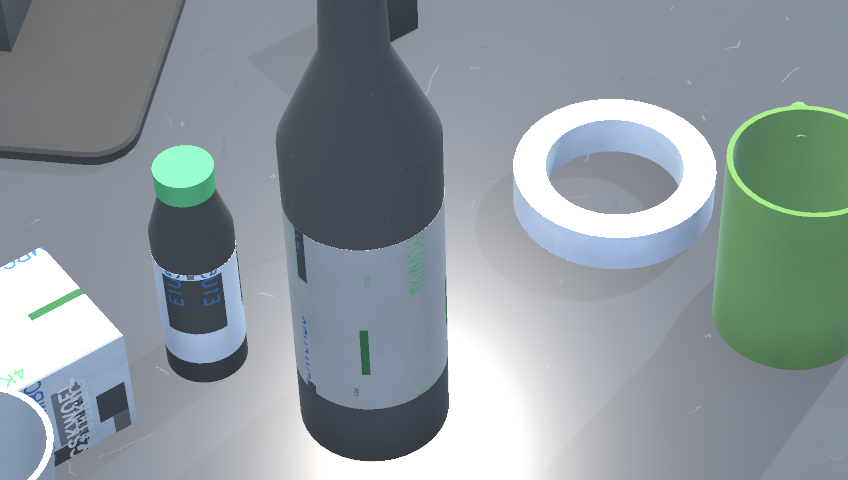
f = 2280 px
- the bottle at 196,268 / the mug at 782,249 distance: 287 millimeters
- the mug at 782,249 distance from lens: 1118 millimeters
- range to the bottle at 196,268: 1121 millimeters
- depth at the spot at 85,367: 1112 millimeters
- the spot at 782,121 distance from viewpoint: 1158 millimeters
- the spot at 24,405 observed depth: 1048 millimeters
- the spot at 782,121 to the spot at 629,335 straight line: 138 millimeters
